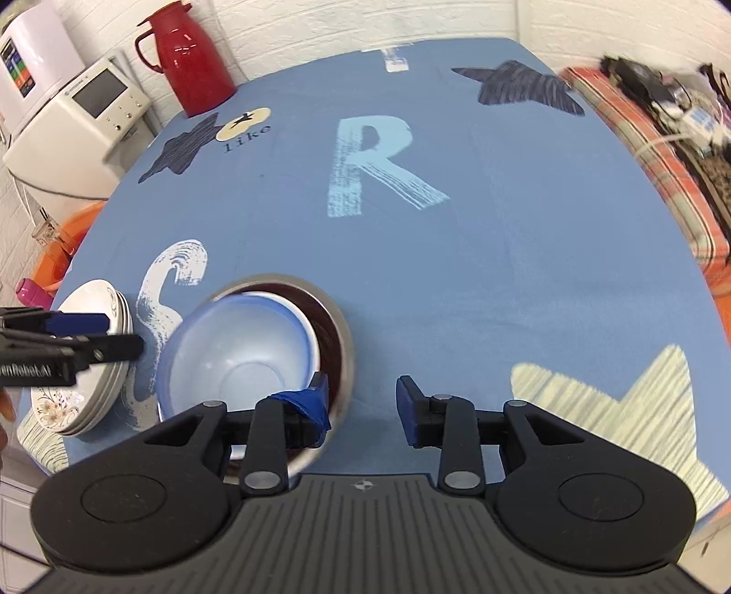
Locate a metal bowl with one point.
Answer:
(341, 329)

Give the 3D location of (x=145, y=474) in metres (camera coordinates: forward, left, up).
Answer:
(0.049, 0.042, -0.034)

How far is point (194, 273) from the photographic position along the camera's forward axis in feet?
1.083

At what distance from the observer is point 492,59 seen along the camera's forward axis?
1.592ft

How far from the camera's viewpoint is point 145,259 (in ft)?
1.219

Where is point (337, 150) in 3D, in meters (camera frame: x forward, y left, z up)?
(0.389, 0.034, 0.180)

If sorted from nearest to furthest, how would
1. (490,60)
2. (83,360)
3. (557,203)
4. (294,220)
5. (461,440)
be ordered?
(461,440) → (83,360) → (557,203) → (294,220) → (490,60)

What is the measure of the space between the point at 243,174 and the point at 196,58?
17.38 inches

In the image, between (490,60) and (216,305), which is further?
(490,60)

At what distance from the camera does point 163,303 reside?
31.9cm

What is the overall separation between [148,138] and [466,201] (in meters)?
0.933

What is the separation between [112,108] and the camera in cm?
56.7

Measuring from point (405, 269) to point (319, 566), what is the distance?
24.4 centimetres

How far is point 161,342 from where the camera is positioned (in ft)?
0.957

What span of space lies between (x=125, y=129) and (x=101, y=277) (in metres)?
0.486

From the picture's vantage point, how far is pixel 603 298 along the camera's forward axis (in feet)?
0.706

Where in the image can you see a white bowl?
[304, 329]

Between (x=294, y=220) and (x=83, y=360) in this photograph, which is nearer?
(x=83, y=360)

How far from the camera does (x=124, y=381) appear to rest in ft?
0.843
